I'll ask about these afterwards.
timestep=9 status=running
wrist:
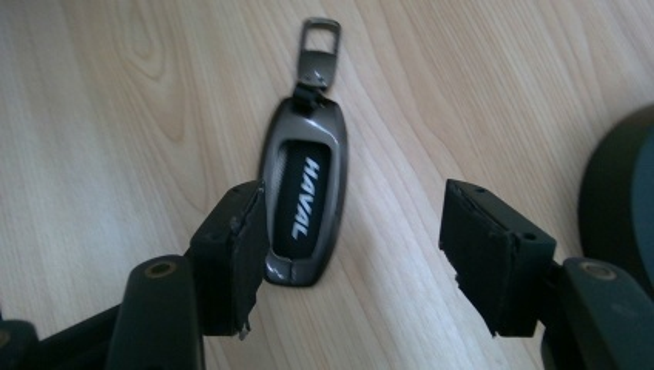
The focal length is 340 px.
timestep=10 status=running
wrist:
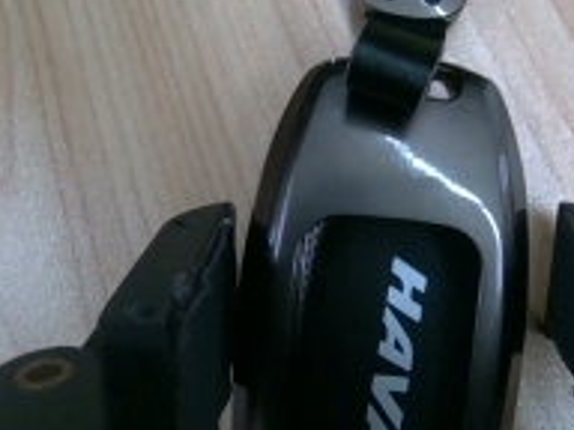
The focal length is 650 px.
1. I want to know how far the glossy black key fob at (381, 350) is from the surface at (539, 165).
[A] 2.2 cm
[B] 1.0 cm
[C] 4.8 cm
C
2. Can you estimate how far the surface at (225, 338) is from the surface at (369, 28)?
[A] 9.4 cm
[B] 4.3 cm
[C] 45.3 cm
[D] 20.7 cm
B
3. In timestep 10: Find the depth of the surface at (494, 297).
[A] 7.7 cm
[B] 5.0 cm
A
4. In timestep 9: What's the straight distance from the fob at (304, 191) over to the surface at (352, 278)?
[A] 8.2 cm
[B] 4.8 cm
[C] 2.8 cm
B
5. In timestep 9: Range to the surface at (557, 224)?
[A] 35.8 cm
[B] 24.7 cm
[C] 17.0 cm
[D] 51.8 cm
C
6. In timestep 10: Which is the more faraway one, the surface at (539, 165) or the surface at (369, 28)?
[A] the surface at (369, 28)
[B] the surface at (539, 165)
B
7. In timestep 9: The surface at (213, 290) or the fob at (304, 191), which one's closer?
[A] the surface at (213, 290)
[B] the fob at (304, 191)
A
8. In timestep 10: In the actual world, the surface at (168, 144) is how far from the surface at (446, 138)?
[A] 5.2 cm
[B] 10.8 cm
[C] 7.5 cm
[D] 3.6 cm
A
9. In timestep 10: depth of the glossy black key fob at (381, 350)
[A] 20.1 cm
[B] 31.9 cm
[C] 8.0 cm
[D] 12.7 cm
C
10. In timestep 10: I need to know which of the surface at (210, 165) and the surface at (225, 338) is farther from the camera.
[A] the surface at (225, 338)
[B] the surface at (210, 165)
B
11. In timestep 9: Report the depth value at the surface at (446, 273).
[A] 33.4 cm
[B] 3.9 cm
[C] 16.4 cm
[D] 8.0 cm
C
